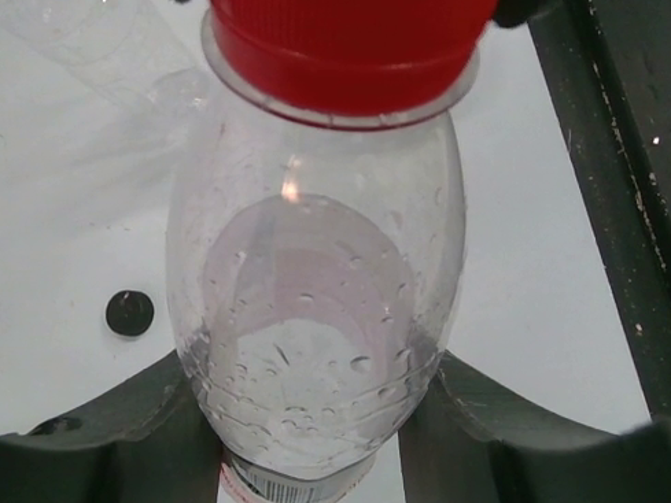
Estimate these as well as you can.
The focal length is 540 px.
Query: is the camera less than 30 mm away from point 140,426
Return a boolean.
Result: False
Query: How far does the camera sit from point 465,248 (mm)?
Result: ~299 mm.
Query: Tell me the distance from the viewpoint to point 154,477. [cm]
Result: ~7.5 cm.
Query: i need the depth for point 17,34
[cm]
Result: ~25.5 cm.
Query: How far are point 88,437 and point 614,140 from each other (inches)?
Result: ~11.8 in.
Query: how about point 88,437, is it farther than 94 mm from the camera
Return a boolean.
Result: False
